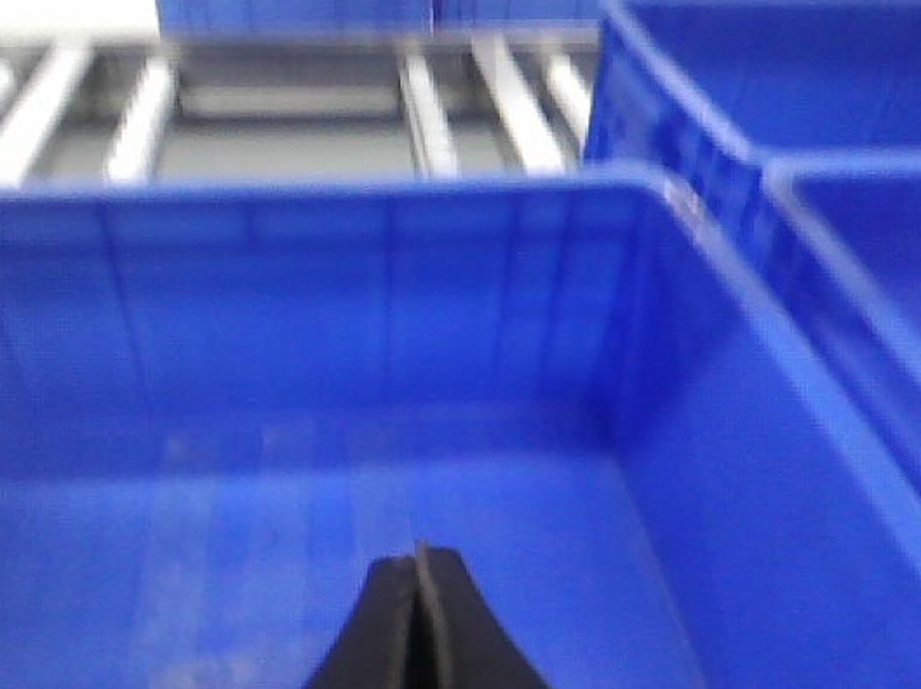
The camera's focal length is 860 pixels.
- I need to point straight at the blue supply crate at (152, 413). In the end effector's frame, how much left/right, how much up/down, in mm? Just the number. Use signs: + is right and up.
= [-150, -120]
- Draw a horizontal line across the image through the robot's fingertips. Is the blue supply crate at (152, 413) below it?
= no
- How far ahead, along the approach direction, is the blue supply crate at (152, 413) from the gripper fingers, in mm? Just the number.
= 363
